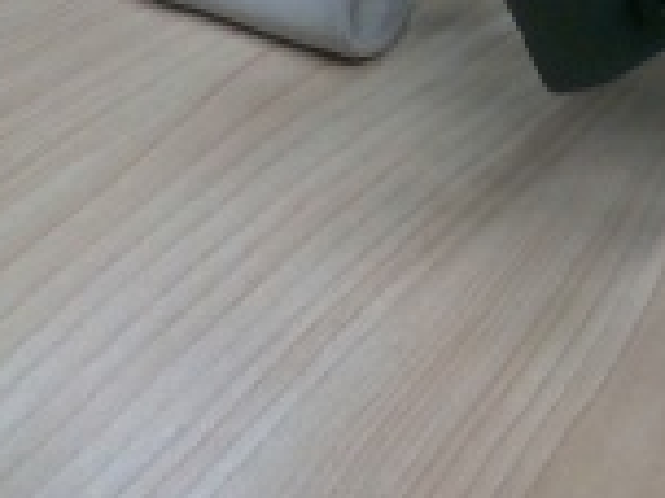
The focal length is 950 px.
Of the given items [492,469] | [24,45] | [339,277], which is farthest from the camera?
[24,45]

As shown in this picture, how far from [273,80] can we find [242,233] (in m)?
0.064

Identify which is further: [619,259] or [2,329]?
[619,259]

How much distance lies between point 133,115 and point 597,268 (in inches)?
4.48

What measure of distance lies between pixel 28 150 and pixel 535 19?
0.114 metres

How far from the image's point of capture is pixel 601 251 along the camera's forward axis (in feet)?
0.705

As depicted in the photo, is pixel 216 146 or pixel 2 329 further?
pixel 216 146

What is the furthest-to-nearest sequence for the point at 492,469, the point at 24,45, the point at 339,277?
the point at 24,45, the point at 339,277, the point at 492,469

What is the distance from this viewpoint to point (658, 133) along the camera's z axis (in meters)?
0.257

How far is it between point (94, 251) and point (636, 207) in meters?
0.125

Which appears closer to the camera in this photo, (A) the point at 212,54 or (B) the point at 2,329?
(B) the point at 2,329

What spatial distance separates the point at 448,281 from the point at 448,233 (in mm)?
16

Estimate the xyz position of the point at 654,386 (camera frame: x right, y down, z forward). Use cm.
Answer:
(6.0, 2.6, 18.4)

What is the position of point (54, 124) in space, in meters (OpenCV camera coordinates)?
(-0.067, -0.030, 0.226)

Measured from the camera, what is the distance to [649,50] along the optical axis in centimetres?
18.3

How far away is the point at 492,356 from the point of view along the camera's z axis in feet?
0.605

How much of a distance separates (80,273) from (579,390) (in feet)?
0.324

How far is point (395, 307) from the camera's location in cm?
19.2

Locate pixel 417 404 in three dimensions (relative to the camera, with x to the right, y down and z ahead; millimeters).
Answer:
(15, 28, 172)

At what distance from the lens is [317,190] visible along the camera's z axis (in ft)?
0.717

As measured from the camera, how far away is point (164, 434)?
0.159m

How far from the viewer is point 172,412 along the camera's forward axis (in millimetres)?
163

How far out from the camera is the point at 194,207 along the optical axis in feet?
0.682
